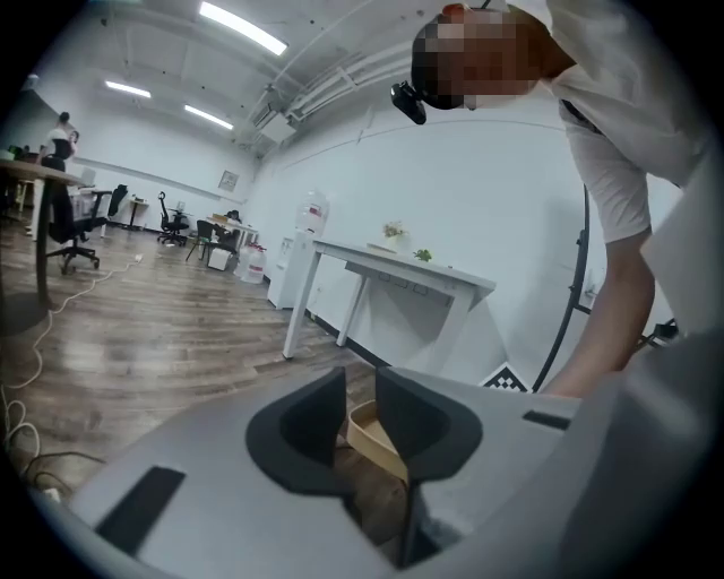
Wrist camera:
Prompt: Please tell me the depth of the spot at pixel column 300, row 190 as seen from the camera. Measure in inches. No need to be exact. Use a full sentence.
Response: Measured from the camera, the spot at pixel column 300, row 190 is 89 inches away.

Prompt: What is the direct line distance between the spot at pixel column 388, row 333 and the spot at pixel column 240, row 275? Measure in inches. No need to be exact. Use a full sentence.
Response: The spot at pixel column 240, row 275 lies at a distance from the spot at pixel column 388, row 333 of about 89 inches.

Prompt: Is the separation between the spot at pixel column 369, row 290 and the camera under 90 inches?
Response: yes

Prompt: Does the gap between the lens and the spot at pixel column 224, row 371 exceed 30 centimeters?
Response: yes

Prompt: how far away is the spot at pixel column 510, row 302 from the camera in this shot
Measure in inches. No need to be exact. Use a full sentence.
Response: In camera coordinates, the spot at pixel column 510, row 302 has a depth of 30 inches.

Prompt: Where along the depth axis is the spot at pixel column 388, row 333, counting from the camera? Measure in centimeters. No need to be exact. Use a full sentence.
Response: The z-distance from the camera to the spot at pixel column 388, row 333 is 119 centimeters.

